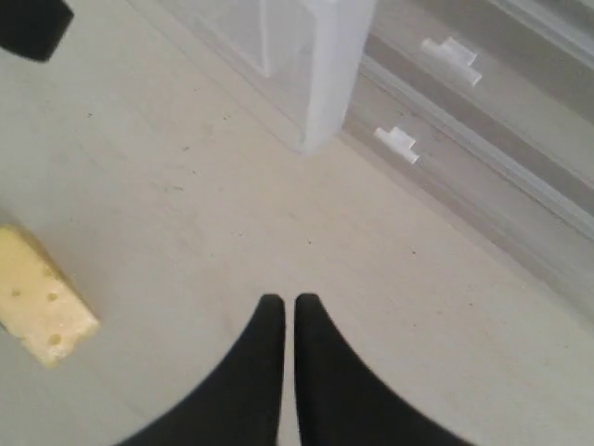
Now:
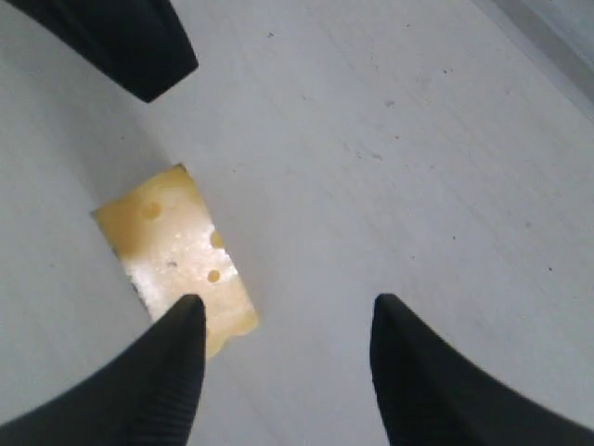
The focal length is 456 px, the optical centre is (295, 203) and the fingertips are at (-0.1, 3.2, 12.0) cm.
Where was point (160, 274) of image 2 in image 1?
[8, 303]
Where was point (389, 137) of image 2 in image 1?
[187, 173]
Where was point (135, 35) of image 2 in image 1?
out of view
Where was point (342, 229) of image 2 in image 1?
[158, 246]
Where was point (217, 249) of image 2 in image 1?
[49, 278]
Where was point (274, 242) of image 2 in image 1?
[107, 266]
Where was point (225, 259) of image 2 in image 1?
[58, 284]
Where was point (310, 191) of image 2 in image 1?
[131, 223]
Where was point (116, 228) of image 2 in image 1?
out of view
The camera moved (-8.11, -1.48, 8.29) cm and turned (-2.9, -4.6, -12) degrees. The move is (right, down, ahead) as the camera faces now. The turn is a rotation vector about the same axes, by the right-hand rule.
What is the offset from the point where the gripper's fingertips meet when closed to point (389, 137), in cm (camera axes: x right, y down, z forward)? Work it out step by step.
In image 1: (187, 173)
Lens distortion: small
With the camera's turn undone = (187, 173) rotated by (2.9, 4.6, 12) degrees = (235, 133)
Disparity in x = 235 − 389 = -154 px
Pixels from centre = 235 − 295 = -60 px
Depth = (focal length × move right − pixels from centre × move ahead) ÷ disparity = (456 × (-8.11) − (-60) × 8.29) ÷ (-154) = (-3698.16 − (-497.4)) ÷ (-154) = -3200.76 ÷ (-154) = 20.8 cm
Right of the camera = (x − centre x) × depth ÷ focal length = (389 − 295) × 20.8 ÷ 456 = 4.3 cm
Down from the camera = (y − centre y) × depth ÷ focal length = (137 − 203) × 20.8 ÷ 456 = -3.0 cm
From the fingertips = (right, down, depth) − fingertips = (4.3, -3.0, 20.8) − (-0.1, 3.2, 12.0) = (4.4, -6.2, 8.8) cm
If I closed now, would that point be between the fingertips? no
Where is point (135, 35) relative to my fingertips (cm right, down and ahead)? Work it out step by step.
In image 1: out of view, so can't triangulate
Depth by eye ≈ 12.5 cm
Right of the camera = (x − centre x) × depth ÷ focal length = (135 − 295) × 12.5 ÷ 456 = -4.4 cm
Down from the camera = (y − centre y) × depth ÷ focal length = (35 − 203) × 12.5 ÷ 456 = -4.6 cm
From the fingertips = (right, down, depth) − fingertips = (-4.4, -4.6, 12.5) − (-0.1, 3.2, 12.0) = (-4.3, -7.8, 0.5) cm
If I closed now, would that point be between the fingertips? no
